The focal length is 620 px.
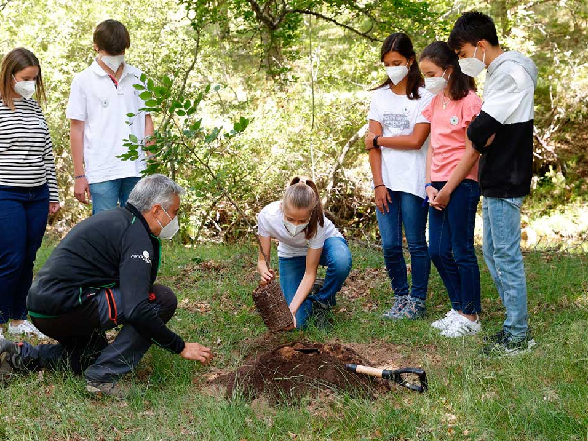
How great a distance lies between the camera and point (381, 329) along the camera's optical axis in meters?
4.72

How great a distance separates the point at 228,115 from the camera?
11.4 meters

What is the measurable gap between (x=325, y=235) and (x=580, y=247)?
14.4ft

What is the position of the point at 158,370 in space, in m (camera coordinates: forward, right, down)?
(4.09, -0.89, 0.99)

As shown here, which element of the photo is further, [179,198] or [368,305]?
[368,305]

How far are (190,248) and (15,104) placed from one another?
4.33m

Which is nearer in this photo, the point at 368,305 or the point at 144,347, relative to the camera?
the point at 144,347

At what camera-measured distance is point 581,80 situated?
12.6m

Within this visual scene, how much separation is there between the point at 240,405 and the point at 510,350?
1.72m

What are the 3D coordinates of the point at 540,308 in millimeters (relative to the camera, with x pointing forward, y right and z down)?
(4949, 1943, 694)

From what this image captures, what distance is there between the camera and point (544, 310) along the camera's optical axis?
4.89m

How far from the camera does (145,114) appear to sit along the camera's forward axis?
5387 millimetres

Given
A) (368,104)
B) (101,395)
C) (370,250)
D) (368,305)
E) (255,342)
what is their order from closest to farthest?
(101,395)
(255,342)
(368,305)
(370,250)
(368,104)

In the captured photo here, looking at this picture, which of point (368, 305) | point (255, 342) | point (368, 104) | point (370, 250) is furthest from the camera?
point (368, 104)

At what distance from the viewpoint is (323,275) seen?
20.6 feet

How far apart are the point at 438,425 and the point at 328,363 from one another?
87 centimetres

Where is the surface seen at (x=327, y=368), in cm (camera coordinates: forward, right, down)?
(377, 20, 89)

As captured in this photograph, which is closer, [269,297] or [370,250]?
[269,297]

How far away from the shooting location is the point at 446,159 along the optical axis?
180 inches

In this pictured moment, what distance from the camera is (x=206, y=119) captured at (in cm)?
1160

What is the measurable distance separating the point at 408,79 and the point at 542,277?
7.70 feet

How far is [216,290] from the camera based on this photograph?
597 cm

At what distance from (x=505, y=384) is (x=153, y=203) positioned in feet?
7.53
